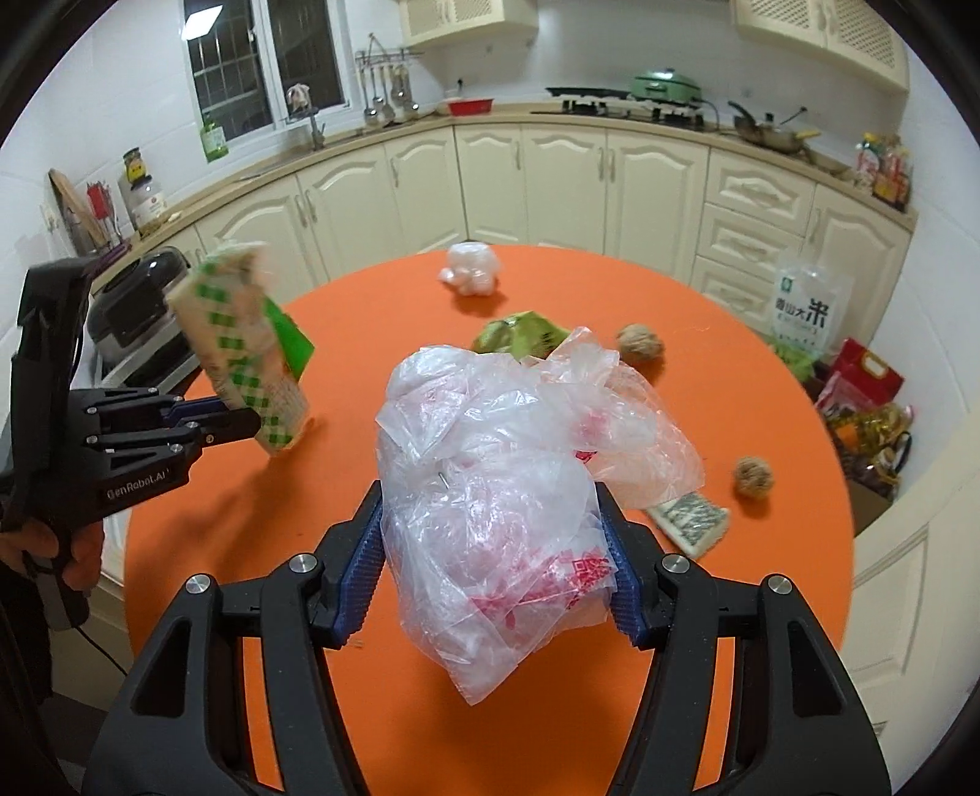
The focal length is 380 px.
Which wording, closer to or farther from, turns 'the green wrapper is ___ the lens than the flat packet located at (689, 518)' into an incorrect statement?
Closer to.
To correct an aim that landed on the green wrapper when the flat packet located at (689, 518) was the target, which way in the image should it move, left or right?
Right.
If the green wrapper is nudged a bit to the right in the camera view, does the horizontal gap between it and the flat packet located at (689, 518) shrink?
Yes.
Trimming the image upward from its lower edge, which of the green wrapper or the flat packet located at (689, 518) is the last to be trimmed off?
The green wrapper.
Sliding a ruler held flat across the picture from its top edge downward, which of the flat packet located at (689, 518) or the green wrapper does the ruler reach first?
The green wrapper.
